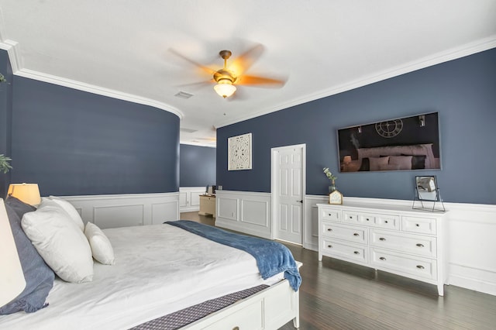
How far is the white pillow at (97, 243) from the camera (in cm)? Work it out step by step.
Endpoints: (90, 222), (105, 264)
Physical size ≈ 31.9 cm
Size in pixels = √((105 − 90)² + (264 − 222)²) = 45 px
Focal length ≈ 240 px
Distance from the camera = focal length × physical size ÷ size in pixels = 240 × 31.9 ÷ 45 = 170.1 cm
